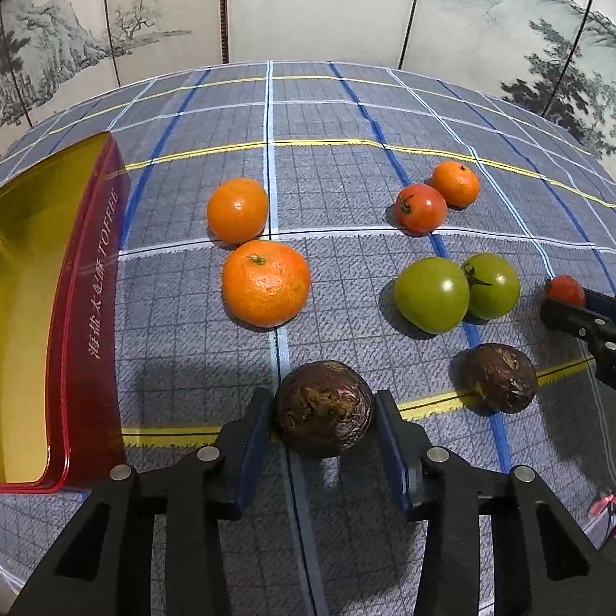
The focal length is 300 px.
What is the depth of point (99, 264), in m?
0.127
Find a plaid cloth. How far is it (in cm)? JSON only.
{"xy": [345, 133], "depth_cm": 24.0}
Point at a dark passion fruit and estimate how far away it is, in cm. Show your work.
Location: (324, 407)
Opposite edges: (274, 407), (373, 410)
Apparent span = √((373 - 274)² + (410 - 407)²) = 99 px
True span ≈ 3.7 cm
Depth = focal length × true span / apparent span = 300 × 3.7 / 99 = 11.2 cm
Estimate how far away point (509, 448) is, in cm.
12.2
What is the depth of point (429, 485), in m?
0.068
